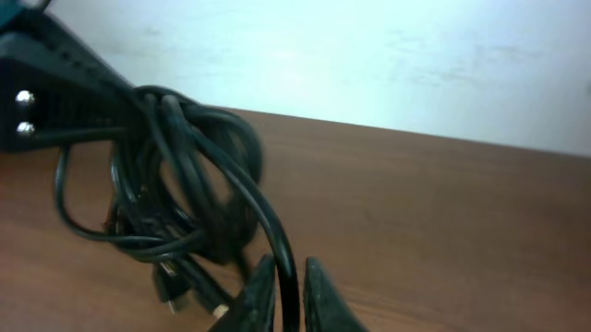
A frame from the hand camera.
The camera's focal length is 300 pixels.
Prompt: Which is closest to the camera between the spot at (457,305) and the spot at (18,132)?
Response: the spot at (18,132)

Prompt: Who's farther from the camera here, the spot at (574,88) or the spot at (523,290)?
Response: the spot at (574,88)

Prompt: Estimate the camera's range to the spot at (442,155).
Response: 589 millimetres

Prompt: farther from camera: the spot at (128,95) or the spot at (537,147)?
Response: the spot at (537,147)

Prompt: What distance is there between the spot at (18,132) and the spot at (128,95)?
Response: 57 millimetres

